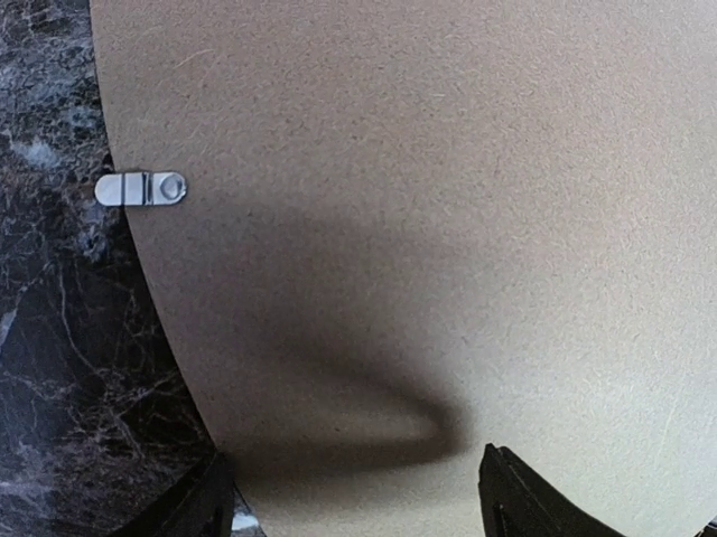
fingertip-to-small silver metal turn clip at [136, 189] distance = 92 millimeters
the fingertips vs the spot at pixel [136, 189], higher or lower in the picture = lower
